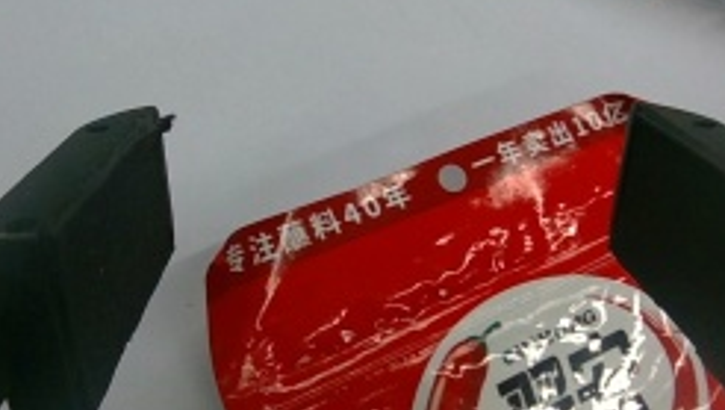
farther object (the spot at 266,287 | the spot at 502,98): The spot at 502,98
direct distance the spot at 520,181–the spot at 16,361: 13.9 centimetres
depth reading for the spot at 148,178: 9.5 centimetres
